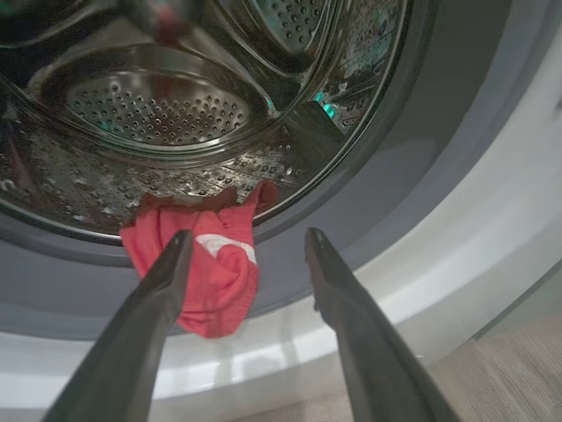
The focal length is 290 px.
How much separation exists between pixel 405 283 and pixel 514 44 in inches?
7.19

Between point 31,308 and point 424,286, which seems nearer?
point 31,308

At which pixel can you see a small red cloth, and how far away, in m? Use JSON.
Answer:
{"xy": [212, 275], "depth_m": 0.194}

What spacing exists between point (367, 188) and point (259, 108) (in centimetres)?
37.3

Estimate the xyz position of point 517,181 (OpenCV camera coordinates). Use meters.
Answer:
(0.146, -0.018, 0.187)

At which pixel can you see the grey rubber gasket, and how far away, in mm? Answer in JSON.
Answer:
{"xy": [398, 176], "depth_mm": 172}

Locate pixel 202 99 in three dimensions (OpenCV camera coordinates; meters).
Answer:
(-0.133, -0.190, 0.477)

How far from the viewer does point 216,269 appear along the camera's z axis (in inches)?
7.76

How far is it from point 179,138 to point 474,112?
1.496 feet

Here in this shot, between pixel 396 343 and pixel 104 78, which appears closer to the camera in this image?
pixel 396 343

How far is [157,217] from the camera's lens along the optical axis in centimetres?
23.0

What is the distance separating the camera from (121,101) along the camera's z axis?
0.438 metres

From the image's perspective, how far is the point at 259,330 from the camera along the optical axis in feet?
0.871

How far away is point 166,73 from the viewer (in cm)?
44.0

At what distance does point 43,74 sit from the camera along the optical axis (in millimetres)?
363

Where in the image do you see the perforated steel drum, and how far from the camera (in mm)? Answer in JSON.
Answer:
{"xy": [153, 111], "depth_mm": 461}

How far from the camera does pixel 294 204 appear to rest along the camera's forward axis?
236mm

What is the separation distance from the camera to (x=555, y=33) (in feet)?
0.395

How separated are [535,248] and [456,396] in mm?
358
